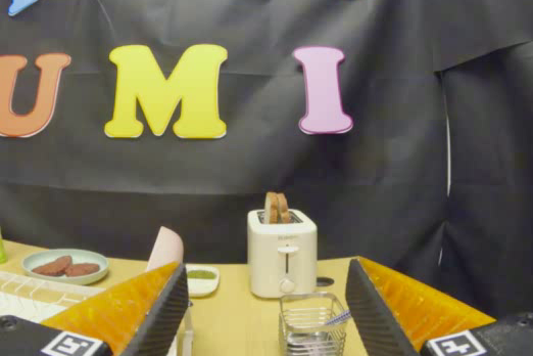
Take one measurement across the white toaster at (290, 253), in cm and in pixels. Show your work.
Physical span ≈ 12.0 cm
Edge pixels: (248, 253), (316, 253)
Span in the image = 316 - 248 = 68 px
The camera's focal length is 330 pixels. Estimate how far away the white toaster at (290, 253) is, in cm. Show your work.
Distance from the camera = focal length × physical span / span in the image = 330 × 12.0 / 68 = 58.2 cm
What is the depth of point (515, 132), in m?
0.722
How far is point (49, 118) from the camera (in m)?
0.836
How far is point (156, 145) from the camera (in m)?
0.889
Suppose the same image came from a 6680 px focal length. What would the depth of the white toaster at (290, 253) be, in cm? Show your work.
Distance from the camera = focal length × physical span / span in the image = 6680 × 12.0 / 68 = 1178.8 cm
